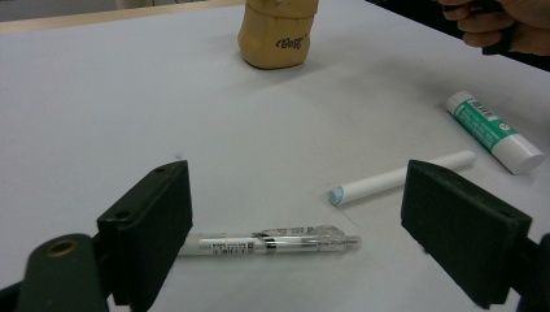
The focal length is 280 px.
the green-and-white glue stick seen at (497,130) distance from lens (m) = 0.254
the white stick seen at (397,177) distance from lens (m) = 0.212
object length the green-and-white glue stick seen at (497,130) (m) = 0.098
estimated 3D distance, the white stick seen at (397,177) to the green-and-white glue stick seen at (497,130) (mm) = 124
